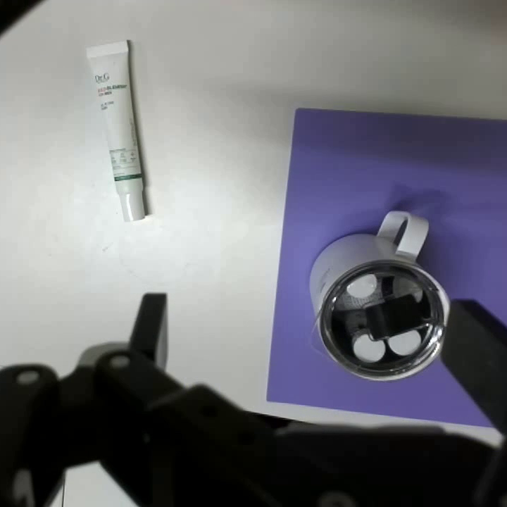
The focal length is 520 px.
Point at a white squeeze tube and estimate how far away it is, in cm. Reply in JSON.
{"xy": [118, 131], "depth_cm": 41.8}
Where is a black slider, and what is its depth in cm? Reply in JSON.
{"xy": [394, 317], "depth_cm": 34.3}
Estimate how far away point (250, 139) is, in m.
0.42
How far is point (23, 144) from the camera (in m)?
0.44
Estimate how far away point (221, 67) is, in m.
0.41
